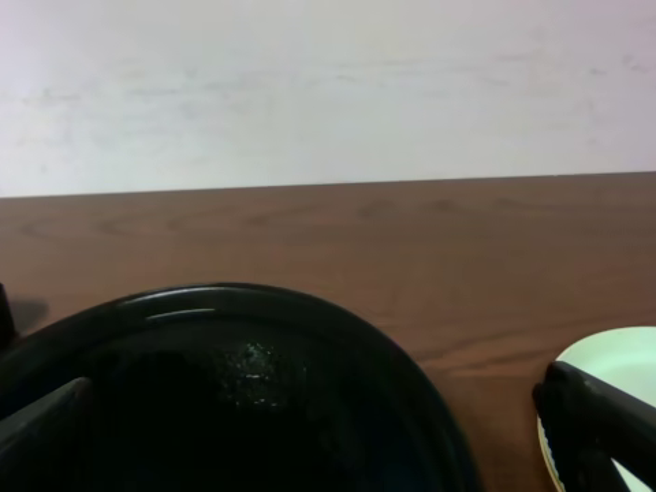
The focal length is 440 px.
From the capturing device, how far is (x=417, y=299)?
1.360ft

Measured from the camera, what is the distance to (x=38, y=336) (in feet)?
1.170

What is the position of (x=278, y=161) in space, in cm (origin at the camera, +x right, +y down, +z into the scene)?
(-6.8, -11.4, 59.9)

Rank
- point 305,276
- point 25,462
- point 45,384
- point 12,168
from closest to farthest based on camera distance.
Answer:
point 25,462, point 45,384, point 305,276, point 12,168

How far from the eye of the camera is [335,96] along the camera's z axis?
0.550 metres

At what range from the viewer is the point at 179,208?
628 millimetres

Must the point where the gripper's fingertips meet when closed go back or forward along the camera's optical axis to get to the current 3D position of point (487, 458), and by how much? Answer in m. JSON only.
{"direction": "forward", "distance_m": 0.177}

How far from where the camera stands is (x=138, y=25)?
0.531 m

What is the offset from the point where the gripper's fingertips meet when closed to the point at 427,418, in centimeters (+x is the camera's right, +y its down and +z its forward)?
(6.7, 7.4, 18.7)

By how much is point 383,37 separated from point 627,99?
29.4 cm

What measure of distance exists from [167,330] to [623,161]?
0.565m

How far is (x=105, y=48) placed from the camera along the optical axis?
54.7 centimetres

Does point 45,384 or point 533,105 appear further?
point 533,105

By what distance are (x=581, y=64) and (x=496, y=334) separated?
1.140 ft

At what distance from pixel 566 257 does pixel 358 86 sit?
0.302 m

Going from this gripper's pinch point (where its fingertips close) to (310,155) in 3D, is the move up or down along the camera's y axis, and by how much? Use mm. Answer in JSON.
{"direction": "up", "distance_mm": 155}

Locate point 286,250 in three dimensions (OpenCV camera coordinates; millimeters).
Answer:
(-48, 5, 504)

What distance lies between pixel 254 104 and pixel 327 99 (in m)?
0.094

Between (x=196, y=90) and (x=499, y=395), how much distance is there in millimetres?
489

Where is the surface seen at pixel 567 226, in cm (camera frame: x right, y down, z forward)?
(27.6, -2.3, 52.1)

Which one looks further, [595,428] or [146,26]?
[146,26]

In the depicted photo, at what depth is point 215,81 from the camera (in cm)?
55.4

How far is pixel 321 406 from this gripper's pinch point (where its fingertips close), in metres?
0.226

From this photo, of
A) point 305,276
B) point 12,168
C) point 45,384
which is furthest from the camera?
point 12,168

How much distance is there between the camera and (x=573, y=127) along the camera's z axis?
1.795 ft

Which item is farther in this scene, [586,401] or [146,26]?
[146,26]

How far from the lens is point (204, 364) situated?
342 mm
